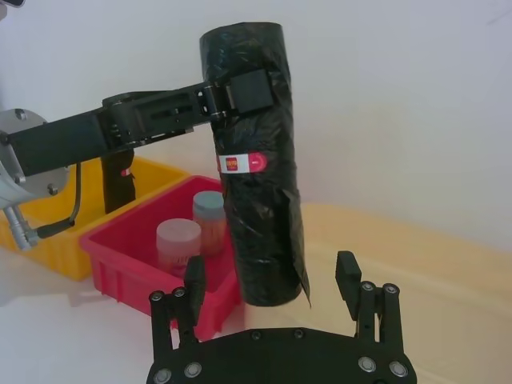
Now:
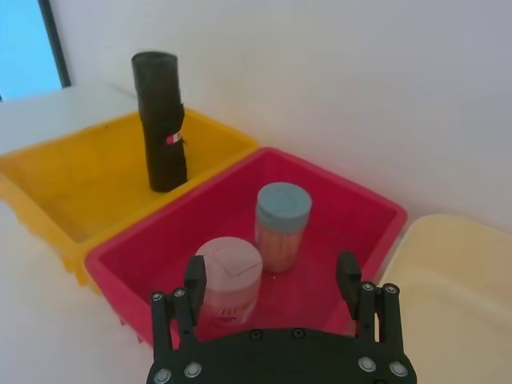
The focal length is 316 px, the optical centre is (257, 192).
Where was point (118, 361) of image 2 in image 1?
[102, 314]
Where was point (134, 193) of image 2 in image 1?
[91, 217]
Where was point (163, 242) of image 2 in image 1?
[128, 236]
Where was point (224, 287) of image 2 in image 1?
[179, 241]
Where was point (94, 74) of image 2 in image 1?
hidden
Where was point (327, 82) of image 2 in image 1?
hidden
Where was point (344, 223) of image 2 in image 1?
hidden
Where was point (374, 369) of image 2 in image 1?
on the gripper
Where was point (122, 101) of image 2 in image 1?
hidden
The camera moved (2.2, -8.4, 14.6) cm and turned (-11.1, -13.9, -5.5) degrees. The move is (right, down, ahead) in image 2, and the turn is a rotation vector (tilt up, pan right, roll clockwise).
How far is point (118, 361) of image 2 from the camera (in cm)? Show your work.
Same point in image 1: (102, 314)
Lens distortion: small
Corrected for the turn = (102, 314) rotated by (11.1, 13.9, 5.5) degrees = (187, 231)
Disparity in y = 231 - 361 = -130 px
Pixels from centre = 231 - 192 = 39 px
Depth = (focal length * move down - pixels from centre * move ahead) / disparity = (316 * (-8.4) - 39 * 14.6) / (-130) = (-2654.4 - 569.4) / (-130) = -3223.8 / (-130) = 24.8 cm
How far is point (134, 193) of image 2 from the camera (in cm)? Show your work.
Same point in image 1: (91, 217)
Lens distortion: small
Corrected for the turn = (91, 217) rotated by (11.1, 13.9, 5.5) degrees = (180, 145)
Disparity in y = 145 - 193 = -48 px
Pixels from centre = 145 - 192 = -47 px
Depth = (focal length * move down - pixels from centre * move ahead) / disparity = (316 * (-8.4) - (-47) * 14.6) / (-48) = (-2654.4 - (-686.2)) / (-48) = -1968.2 / (-48) = 41.0 cm
